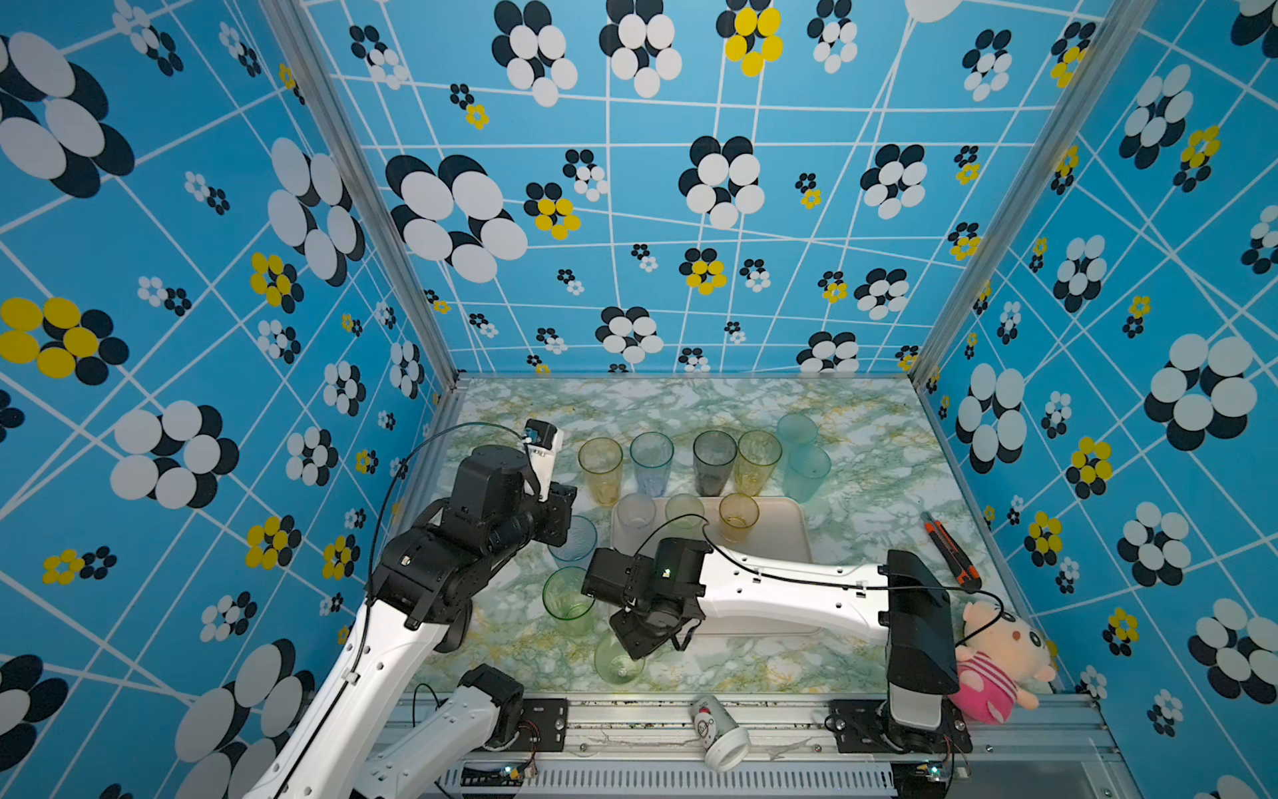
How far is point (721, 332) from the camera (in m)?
1.173
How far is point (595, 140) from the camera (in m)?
0.855
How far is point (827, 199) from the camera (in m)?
0.930
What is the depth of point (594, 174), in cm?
90.1
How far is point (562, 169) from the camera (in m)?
0.891
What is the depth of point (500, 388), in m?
1.211
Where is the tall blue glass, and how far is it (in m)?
(651, 452), 0.984 m
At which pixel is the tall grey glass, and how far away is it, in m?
(714, 453), 0.978 m
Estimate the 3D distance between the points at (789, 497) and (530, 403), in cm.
63.2
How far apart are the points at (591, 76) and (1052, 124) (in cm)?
75.9
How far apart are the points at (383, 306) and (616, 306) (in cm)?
48.3
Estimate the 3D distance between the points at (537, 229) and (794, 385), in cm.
69.4
